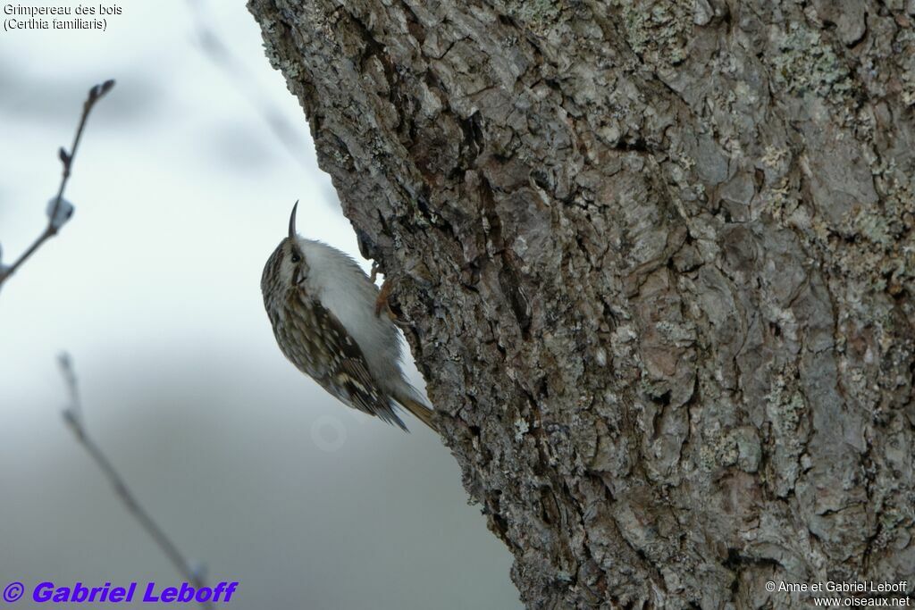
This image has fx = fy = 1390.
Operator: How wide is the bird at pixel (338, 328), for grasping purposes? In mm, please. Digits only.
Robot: 49
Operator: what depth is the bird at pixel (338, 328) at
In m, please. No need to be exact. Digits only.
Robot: 0.61
